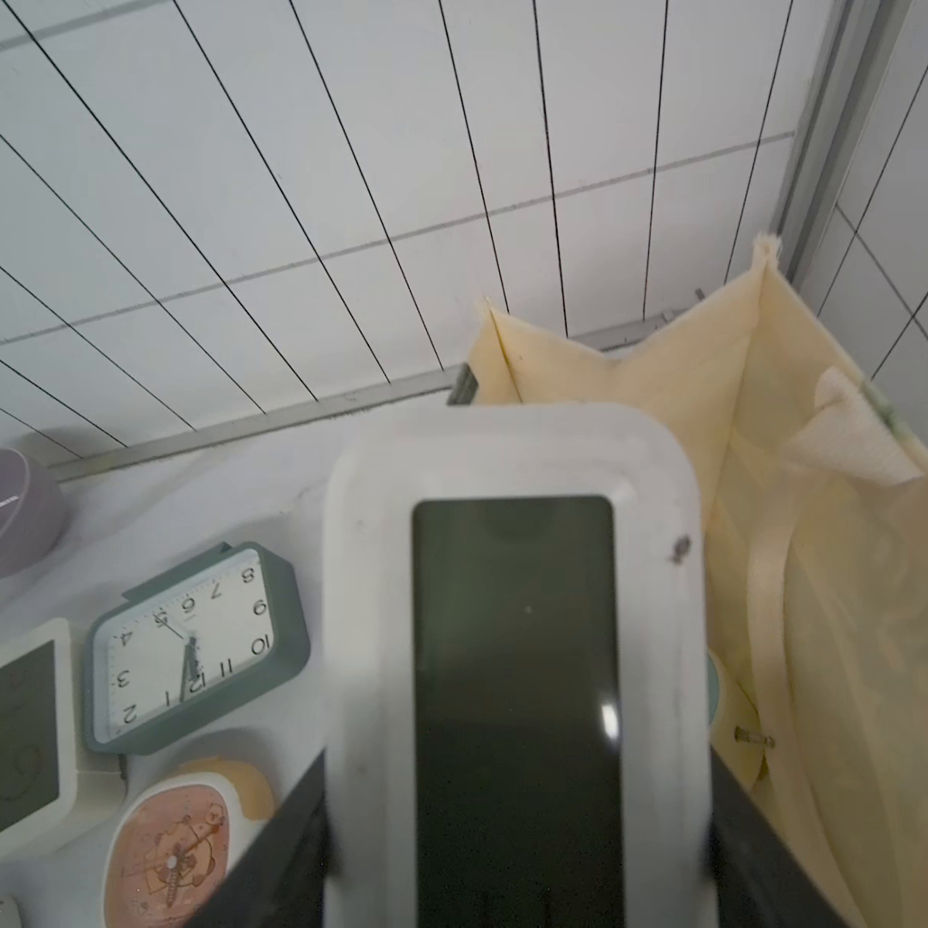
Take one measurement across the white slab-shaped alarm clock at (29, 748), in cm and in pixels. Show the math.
True size ≈ 14.8 cm
Edges: (5, 644), (53, 849)
Apparent size = sqrt((53 - 5)^2 + (849 - 644)^2) = 211 px
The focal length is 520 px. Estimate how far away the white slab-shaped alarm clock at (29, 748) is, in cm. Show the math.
Distance = focal length * true size / apparent size = 520 * 14.8 / 211 = 36.5 cm
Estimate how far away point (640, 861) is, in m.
0.062
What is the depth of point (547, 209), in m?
0.398
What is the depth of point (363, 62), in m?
0.306
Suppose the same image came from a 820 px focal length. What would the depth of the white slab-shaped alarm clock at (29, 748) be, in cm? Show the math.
Distance = focal length * true size / apparent size = 820 * 14.8 / 211 = 57.5 cm
